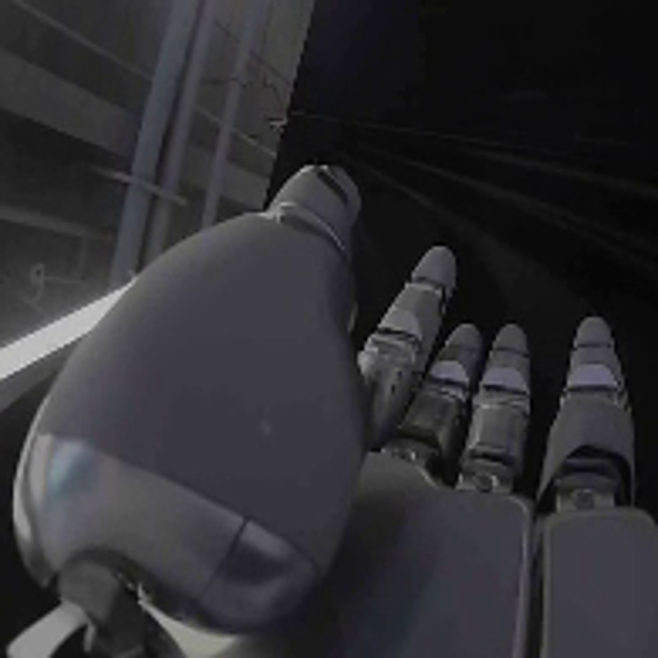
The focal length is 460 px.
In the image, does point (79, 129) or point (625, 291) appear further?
point (79, 129)

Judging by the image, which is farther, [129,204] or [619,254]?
[129,204]

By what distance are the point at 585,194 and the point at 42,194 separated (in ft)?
7.608

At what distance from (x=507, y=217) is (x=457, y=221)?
4.86 inches

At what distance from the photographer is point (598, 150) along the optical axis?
1.015 m

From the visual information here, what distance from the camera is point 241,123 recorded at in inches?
111.03

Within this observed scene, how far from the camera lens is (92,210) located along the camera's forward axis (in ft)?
7.188

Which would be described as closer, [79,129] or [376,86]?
[376,86]

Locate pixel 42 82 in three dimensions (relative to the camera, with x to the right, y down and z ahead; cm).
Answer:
(-138.3, -88.2, 175.4)

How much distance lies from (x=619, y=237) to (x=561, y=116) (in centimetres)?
33.0

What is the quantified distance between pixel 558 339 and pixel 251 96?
100.03 inches

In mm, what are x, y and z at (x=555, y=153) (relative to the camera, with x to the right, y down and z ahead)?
(595, -336, 1066)

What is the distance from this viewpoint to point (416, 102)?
1.299m

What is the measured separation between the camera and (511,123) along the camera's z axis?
1.137m

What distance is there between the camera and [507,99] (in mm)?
1147

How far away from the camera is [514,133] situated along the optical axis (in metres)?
1.131

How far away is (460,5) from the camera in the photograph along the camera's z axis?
4.014ft

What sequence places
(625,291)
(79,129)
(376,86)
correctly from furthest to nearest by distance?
(79,129) > (376,86) > (625,291)

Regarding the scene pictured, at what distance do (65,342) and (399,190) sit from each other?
1278 mm

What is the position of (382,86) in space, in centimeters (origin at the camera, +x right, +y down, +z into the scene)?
(18.2, -61.9, 136.7)

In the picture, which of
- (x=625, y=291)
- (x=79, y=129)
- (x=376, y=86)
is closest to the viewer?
(x=625, y=291)

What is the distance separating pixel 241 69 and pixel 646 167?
2430 millimetres

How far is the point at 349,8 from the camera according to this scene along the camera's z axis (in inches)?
58.01
